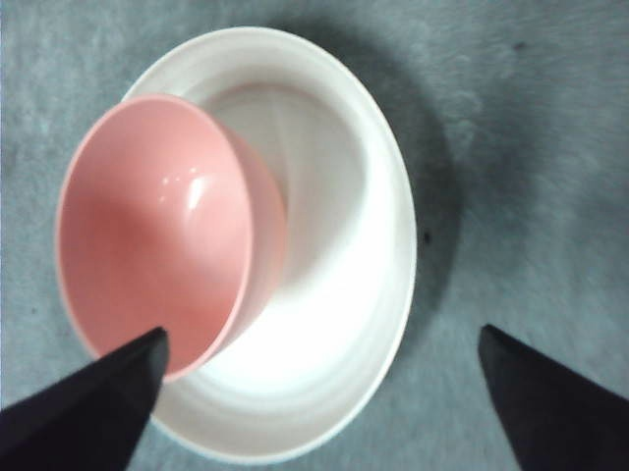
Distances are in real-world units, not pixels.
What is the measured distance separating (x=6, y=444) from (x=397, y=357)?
0.498 feet

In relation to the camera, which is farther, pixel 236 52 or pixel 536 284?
pixel 236 52

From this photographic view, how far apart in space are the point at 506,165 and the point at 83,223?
20.0 cm

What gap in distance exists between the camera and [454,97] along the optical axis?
0.183 meters

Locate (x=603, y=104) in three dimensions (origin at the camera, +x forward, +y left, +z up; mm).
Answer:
(158, -100, 46)

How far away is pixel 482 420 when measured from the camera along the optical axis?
17.8cm

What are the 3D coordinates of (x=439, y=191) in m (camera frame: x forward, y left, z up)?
(0.186, -0.049, 0.018)

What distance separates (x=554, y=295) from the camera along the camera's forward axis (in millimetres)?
166

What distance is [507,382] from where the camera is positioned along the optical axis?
0.105 m

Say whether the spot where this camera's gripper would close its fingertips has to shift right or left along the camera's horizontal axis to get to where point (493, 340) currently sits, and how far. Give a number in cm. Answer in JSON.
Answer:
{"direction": "right", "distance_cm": 4.2}

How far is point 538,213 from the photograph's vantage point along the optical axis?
0.553 feet

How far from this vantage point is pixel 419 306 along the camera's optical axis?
19.0 cm

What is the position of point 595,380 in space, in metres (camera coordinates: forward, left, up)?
(0.160, -0.098, -0.053)

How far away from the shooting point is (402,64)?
0.194 m

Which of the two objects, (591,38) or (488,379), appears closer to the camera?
(488,379)

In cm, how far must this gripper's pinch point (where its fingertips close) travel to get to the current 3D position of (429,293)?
7.9

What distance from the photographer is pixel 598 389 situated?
86 millimetres

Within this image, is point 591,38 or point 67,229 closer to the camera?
point 591,38

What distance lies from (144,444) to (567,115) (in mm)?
286

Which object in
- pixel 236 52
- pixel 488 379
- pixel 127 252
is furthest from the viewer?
pixel 127 252

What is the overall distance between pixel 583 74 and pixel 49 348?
14.24 inches

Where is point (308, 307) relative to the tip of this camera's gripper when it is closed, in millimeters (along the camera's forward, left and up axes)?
(89, 8, -6)

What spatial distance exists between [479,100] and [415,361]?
0.367ft

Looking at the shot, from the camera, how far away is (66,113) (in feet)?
1.021

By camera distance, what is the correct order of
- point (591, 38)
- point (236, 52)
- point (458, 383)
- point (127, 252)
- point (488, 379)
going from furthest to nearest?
1. point (127, 252)
2. point (236, 52)
3. point (458, 383)
4. point (591, 38)
5. point (488, 379)

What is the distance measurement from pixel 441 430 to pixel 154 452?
18.1 cm

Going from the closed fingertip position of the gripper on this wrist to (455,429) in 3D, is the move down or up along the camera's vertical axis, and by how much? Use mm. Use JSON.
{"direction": "down", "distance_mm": 51}
